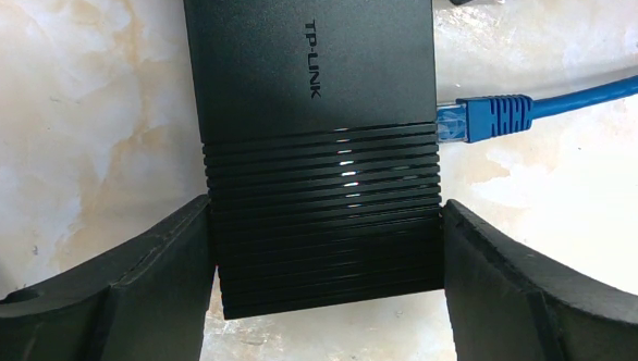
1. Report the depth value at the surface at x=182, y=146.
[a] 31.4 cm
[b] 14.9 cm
b
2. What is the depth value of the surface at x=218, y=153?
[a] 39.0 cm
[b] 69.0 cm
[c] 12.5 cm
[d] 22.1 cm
c
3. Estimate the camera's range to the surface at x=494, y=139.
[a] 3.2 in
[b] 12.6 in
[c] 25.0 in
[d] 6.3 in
d
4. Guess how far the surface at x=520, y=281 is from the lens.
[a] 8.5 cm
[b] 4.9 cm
a
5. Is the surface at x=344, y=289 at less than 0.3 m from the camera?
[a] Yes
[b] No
a
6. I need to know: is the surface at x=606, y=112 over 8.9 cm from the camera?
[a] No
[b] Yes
b
